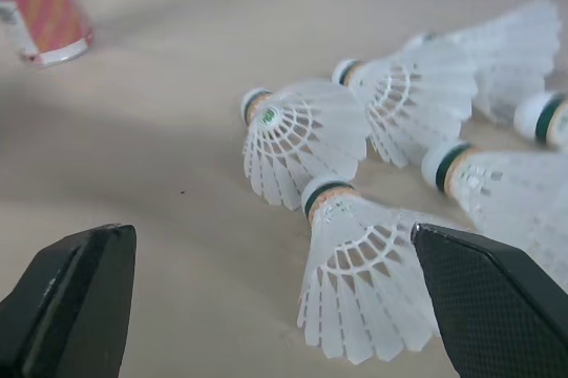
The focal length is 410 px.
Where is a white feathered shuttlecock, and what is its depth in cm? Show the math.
Position in the image: (365, 307)
Endpoints: (362, 360), (375, 204)
Apparent size = √((375 − 362)² + (360 − 204)²) = 157 px
True size ≈ 6.0 cm
Depth = focal length × true size / apparent size = 410 × 6.0 / 157 = 15.7 cm
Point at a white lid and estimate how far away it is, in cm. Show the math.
Position in the image: (527, 116)
Endpoints: (521, 134), (539, 93)
Apparent size = √((539 − 521)² + (134 − 93)²) = 45 px
True size ≈ 2.3 cm
Depth = focal length × true size / apparent size = 410 × 2.3 / 45 = 21.0 cm
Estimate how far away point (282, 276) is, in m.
0.17
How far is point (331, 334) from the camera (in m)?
0.15
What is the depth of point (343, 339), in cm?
14.8
